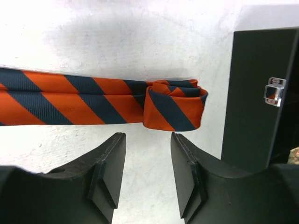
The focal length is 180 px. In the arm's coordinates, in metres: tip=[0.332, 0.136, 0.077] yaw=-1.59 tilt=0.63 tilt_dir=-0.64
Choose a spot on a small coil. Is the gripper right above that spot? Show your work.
Small coil: at (175, 106)
Where the gripper would land: (123, 109)
Offset right in the image ~ 0.042 m
Offset up in the image ~ 0.011 m
Image right, in the arm's axes = (cos(yaw), sin(yaw)) = (cos(-1.59), sin(-1.59)) = (-0.019, -1.000)
Image up, in the arm's axes = (-sin(yaw), cos(yaw)) = (1.000, -0.019)
Move = offset right * image right + offset up * image up = 0.042 * (-0.019, -1.000) + 0.011 * (1.000, -0.019) = (0.010, -0.042) m
New position = tip + move = (0.332, 0.136) + (0.010, -0.042) = (0.342, 0.094) m
Length of the move = sqrt(0.010**2 + (-0.042)**2) = 0.043 m
Lined up (within 0.02 m)? 0.043 >= 0.02, so no
